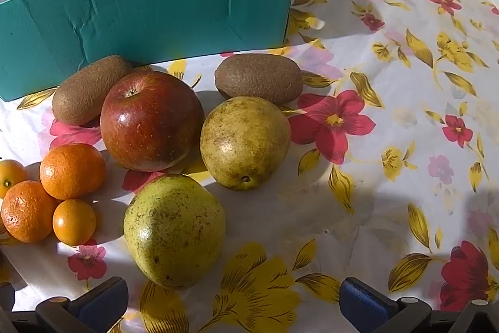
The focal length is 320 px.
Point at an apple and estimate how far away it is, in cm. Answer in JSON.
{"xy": [152, 118], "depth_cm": 18.1}
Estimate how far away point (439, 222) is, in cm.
22.2
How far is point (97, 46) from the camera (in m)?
0.225
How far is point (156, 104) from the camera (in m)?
0.181
